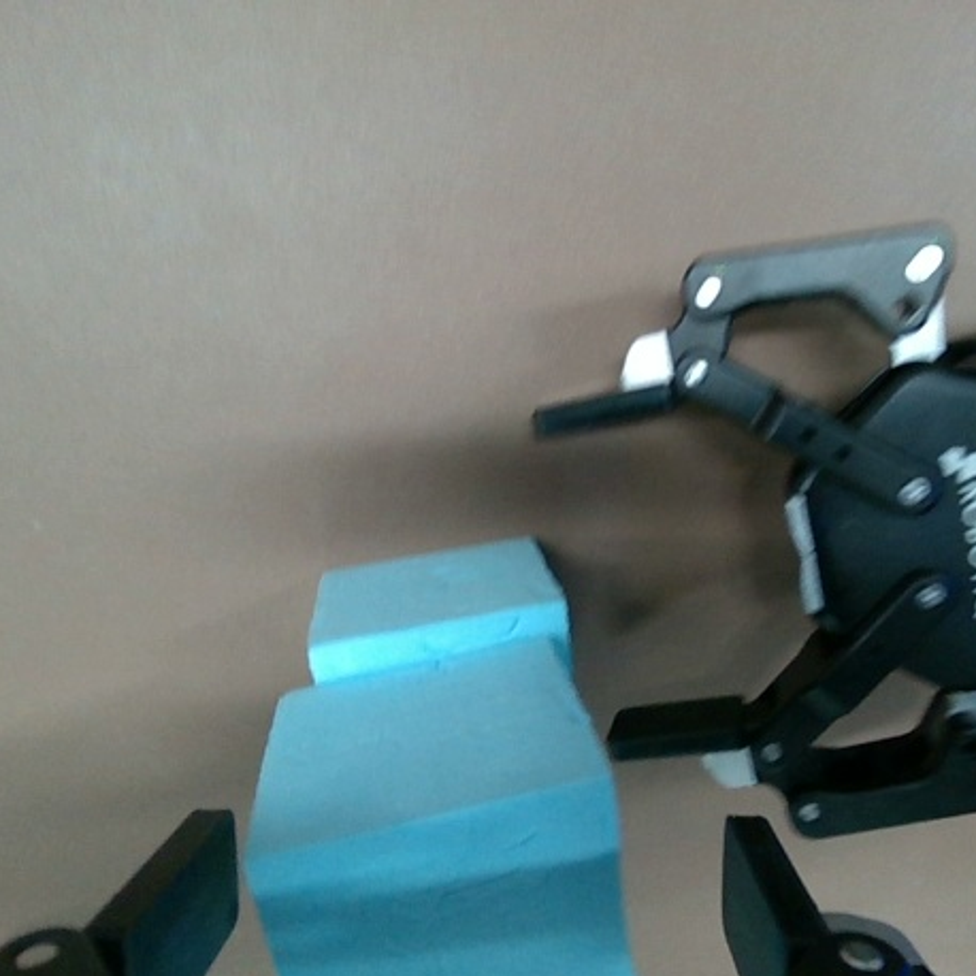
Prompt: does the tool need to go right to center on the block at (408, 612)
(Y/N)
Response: N.

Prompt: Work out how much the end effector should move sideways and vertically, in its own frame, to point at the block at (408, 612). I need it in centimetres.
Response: 2.2 centimetres to the left; 3.5 centimetres up.

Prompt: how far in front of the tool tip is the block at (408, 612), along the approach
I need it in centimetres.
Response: Approximately 4.6 centimetres.

